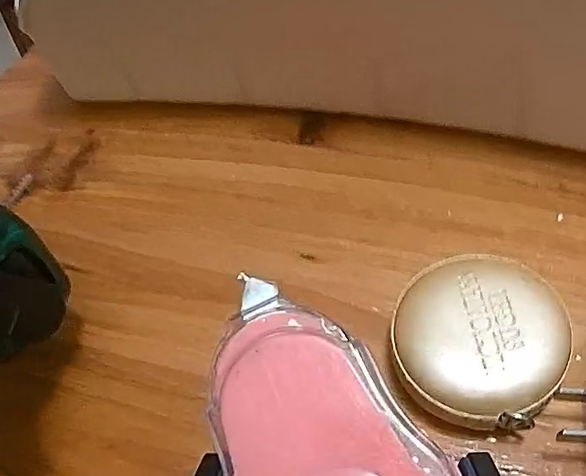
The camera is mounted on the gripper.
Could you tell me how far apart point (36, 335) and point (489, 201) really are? The distance is about 15.9 cm.
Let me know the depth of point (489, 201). 18.8 cm.
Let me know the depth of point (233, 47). Somewhere near 21.2 cm.
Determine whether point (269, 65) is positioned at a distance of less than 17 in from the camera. yes
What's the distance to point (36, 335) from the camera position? It's 15.7 cm away.
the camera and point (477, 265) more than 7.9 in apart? no
